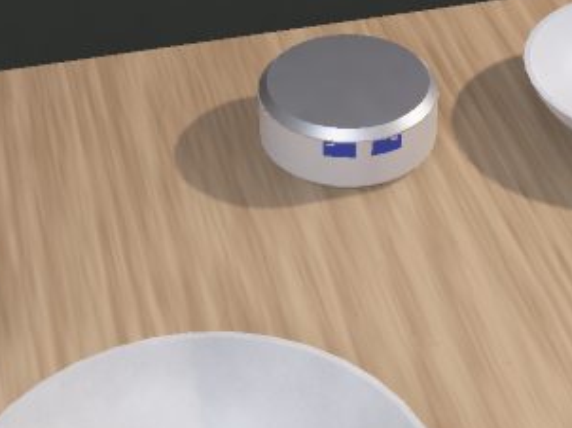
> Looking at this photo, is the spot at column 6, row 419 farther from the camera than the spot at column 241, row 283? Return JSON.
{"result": false}
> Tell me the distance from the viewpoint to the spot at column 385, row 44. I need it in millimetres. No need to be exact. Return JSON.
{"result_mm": 733}
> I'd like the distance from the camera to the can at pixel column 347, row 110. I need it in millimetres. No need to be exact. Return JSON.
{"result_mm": 692}
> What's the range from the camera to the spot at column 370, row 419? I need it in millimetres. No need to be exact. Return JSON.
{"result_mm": 552}
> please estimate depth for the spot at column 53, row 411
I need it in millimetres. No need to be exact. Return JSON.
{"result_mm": 558}
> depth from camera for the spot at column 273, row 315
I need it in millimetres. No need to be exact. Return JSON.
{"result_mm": 642}
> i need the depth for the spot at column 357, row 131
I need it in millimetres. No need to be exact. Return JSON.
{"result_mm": 682}
